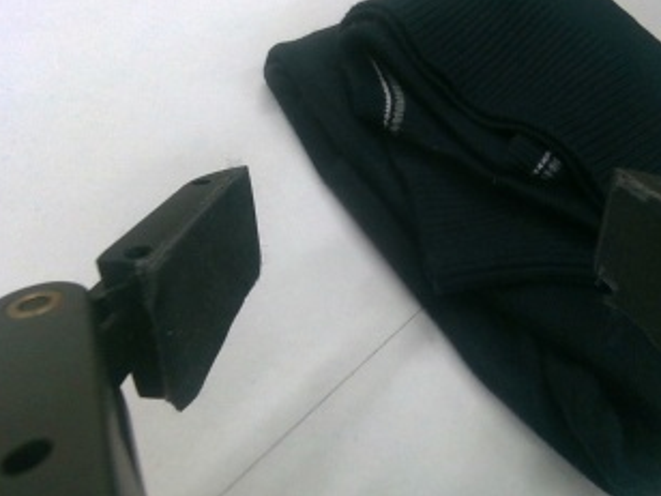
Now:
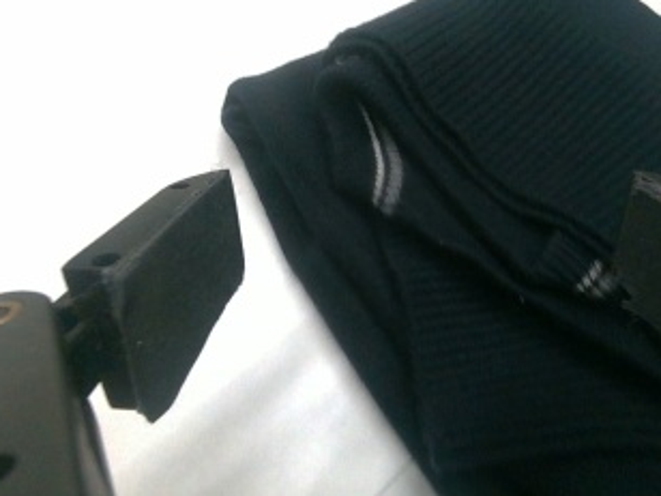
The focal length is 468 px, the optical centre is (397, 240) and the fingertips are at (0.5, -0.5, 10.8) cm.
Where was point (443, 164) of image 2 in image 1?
[434, 96]
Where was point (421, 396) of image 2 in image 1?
[426, 251]
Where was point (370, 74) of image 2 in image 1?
[377, 32]
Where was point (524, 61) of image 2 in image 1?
[493, 22]
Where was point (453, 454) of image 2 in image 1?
[450, 281]
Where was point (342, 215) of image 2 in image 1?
[360, 134]
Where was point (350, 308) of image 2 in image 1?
[369, 201]
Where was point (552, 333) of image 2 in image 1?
[518, 208]
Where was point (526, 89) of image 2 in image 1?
[495, 42]
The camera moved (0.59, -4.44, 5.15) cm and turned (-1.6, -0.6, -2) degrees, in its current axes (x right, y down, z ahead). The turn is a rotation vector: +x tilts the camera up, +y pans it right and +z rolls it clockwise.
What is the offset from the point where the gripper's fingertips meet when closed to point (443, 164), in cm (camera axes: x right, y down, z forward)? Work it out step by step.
In image 1: (434, 96)
Lens distortion: small
Without the rotation = (434, 96) rotated by (1.6, 0.6, 2) degrees = (445, 83)
Parallax in y = 83 - 164 = -81 px
Pixels from centre = 83 - 240 = -157 px
Depth = (focal length * move down - pixels from centre * move ahead) / parallax = (468 * (-4.44) - (-157) * 5.15) / (-81) = (-2077.92 - (-808.55)) / (-81) = -1269.37 / (-81) = 15.7 cm
Right of the camera = (x - centre x) * depth / focal length = (443 - 397) * 15.7 / 468 = 1.5 cm
Down from the camera = (y - centre y) * depth / focal length = (164 - 240) * 15.7 / 468 = -2.5 cm
From the fingertips = (right, down, depth) - fingertips = (1.5, -2.5, 15.7) - (0.5, -0.5, 10.8) = (1.0, -2.0, 4.9) cm
Is that point where the fingertips would close? no
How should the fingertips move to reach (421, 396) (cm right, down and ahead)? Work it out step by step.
In image 1: (426, 251)
Lens distortion: small
Without the rotation = (426, 251) rotated by (1.6, 0.6, 2) degrees = (431, 239)
Parallax in y = 239 - 396 = -157 px
Pixels from centre = 239 - 240 = -1 px
Depth = (focal length * move down - pixels from centre * move ahead) / parallax = (468 * (-4.44) - (-1) * 5.15) / (-157) = (-2077.92 - (-5.15)) / (-157) = -2072.77 / (-157) = 13.2 cm
Right of the camera = (x - centre x) * depth / focal length = (421 - 397) * 13.2 / 468 = 0.7 cm
Down from the camera = (y - centre y) * depth / focal length = (396 - 240) * 13.2 / 468 = 4.4 cm
From the fingertips = (right, down, depth) - fingertips = (0.7, 4.4, 13.2) - (0.5, -0.5, 10.8) = (0.2, 4.9, 2.4) cm
Is that point where the fingertips would close? no
